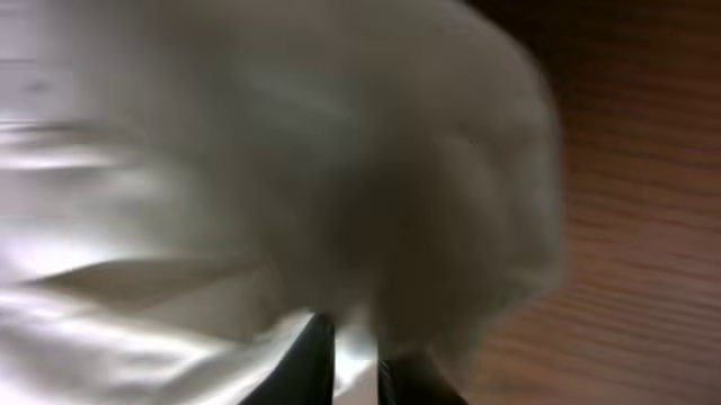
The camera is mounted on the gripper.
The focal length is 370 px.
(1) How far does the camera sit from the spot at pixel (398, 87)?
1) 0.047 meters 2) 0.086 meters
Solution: 2
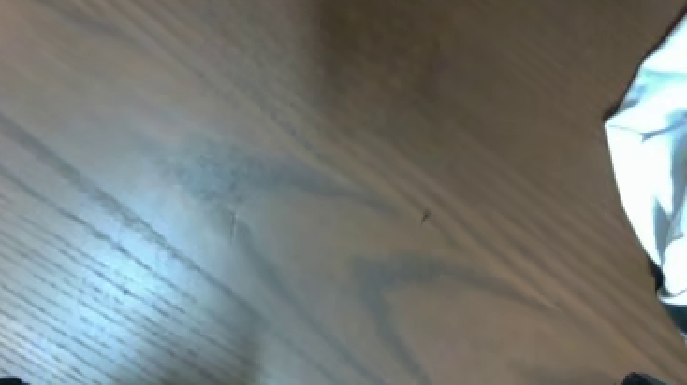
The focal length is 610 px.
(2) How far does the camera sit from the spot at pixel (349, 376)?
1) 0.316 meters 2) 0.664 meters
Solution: 1
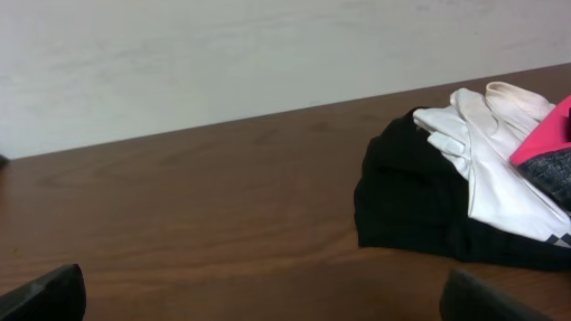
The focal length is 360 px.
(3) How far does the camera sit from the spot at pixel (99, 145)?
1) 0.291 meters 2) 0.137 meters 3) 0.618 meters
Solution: 3
